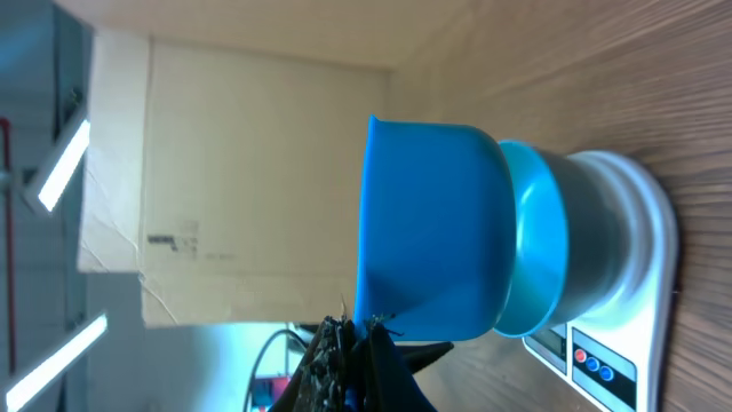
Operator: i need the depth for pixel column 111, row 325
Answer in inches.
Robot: About 115.5 in.
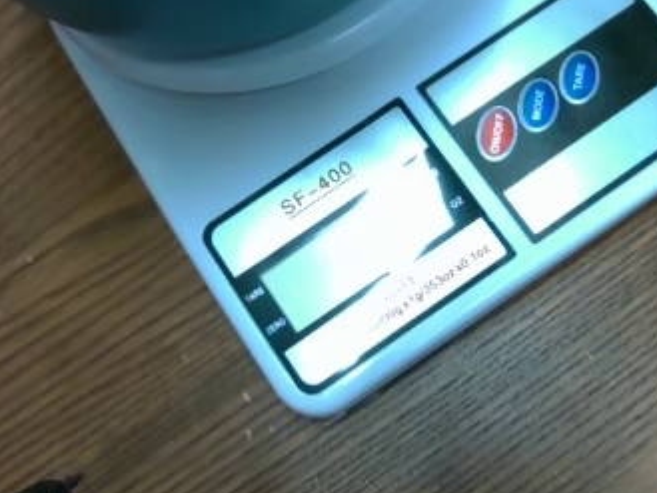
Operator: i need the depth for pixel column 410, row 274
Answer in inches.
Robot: About 6.8 in.
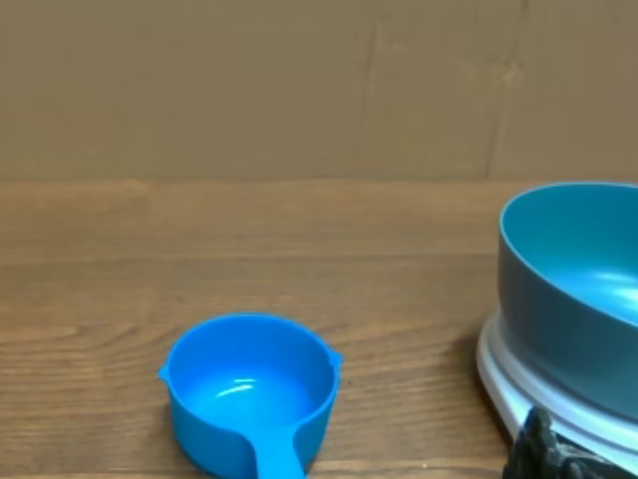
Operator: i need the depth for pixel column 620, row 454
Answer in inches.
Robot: About 11.8 in.
